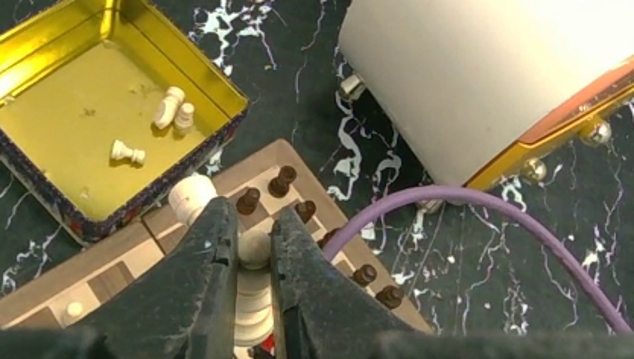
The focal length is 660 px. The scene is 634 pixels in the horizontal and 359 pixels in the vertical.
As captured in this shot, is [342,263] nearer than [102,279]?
No

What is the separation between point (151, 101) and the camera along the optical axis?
557mm

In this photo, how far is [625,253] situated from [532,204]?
4.08 inches

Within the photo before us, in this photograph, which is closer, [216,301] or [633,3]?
[216,301]

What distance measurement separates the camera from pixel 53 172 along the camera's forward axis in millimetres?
502

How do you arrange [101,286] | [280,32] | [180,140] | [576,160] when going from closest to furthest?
[101,286], [180,140], [280,32], [576,160]

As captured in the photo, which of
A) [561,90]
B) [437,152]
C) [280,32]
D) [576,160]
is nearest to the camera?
[561,90]

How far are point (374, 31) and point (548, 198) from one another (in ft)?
0.893

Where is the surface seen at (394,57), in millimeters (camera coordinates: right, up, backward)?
(58, 93, -502)

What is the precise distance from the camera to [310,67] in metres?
0.636

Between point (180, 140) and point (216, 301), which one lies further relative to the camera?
point (180, 140)

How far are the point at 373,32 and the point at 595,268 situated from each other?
0.323m

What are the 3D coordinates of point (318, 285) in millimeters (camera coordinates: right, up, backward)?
(0, -15, -97)

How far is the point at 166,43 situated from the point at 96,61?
0.208ft

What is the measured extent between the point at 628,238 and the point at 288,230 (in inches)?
24.99

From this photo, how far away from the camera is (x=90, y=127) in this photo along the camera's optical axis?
20.82 inches

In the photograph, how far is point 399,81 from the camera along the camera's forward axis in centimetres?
50.9

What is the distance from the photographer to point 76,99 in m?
0.536

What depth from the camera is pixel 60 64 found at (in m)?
0.543

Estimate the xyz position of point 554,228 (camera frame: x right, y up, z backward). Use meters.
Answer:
(0.224, -0.046, -0.649)

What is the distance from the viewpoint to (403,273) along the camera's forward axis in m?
0.576

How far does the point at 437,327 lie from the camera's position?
0.564 m

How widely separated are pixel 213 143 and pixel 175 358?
0.470m
